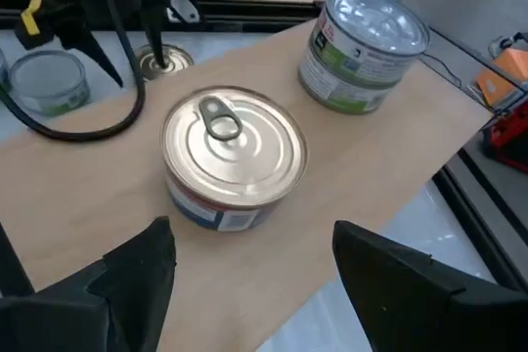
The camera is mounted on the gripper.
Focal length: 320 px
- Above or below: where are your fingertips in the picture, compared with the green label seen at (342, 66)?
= Below
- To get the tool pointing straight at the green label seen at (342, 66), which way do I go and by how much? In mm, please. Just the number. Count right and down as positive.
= [+75, -51]
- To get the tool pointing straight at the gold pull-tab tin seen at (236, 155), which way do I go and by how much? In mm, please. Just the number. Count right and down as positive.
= [-7, -5]
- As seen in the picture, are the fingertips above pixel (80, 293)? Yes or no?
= Yes
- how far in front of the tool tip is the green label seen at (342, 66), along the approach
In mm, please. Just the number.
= 157
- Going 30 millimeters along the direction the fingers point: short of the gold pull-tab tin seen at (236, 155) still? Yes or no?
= Yes
